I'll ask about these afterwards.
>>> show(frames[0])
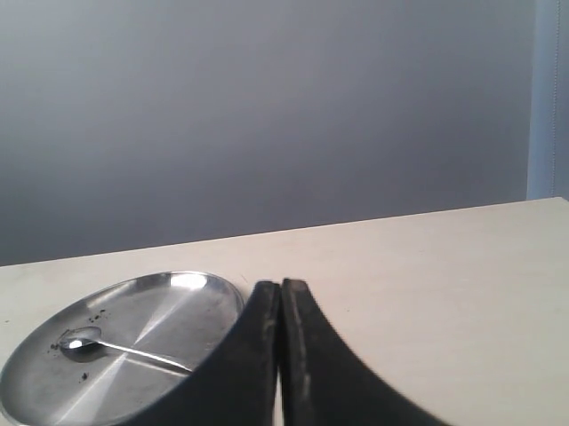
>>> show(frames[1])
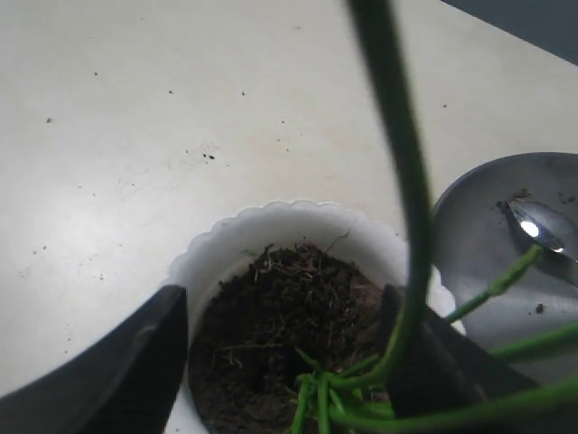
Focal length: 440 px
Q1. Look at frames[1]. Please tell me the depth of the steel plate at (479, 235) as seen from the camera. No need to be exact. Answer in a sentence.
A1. I'd say 29 cm.

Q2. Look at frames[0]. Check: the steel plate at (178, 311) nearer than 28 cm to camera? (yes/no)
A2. No

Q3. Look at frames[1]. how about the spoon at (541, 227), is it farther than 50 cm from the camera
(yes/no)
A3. No

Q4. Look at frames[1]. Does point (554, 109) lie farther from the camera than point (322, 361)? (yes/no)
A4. Yes

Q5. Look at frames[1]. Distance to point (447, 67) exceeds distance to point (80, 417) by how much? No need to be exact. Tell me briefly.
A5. Looks like 39 cm.

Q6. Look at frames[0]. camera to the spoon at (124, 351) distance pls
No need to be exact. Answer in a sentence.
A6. That's 46 cm.

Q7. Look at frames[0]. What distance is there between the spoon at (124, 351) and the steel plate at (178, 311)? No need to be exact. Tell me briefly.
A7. Straight line: 7 cm.

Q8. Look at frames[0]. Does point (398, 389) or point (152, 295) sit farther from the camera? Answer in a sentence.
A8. Point (152, 295) is further.

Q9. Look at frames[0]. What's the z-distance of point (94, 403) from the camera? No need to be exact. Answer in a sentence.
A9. That's 40 cm.

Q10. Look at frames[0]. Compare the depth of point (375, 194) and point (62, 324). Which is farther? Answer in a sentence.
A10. Point (375, 194) is the farther one.

